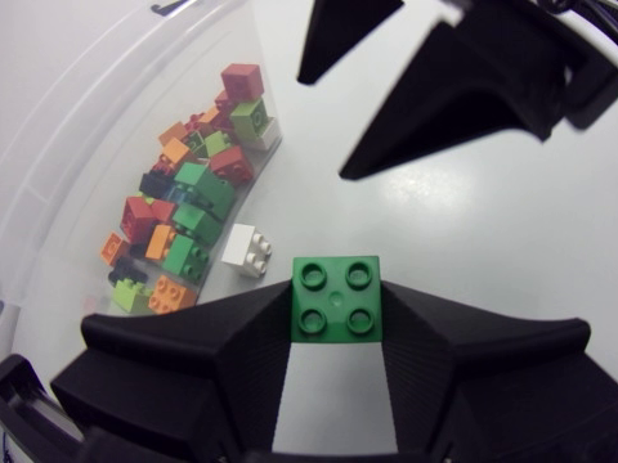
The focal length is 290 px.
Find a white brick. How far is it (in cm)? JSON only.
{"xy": [247, 248], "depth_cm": 20.3}
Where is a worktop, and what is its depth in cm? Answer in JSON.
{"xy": [489, 259], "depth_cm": 19.7}
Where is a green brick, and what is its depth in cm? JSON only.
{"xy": [337, 299], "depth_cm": 9.8}
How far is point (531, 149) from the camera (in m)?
0.239
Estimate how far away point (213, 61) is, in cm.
16.8
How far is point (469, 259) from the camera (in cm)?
20.1
